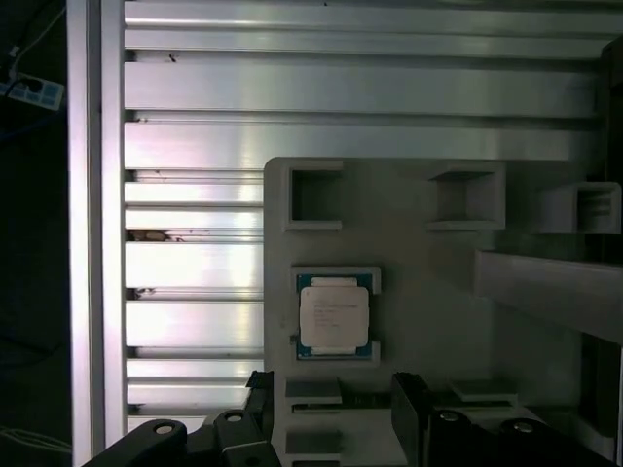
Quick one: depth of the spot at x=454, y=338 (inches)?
10.2 inches
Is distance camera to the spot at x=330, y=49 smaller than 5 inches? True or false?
false
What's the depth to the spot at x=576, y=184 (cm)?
21.9 centimeters
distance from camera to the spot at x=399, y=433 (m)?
0.133 meters
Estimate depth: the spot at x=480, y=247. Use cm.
25.6 centimeters
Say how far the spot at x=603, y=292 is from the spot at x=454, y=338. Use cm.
12.5 centimeters
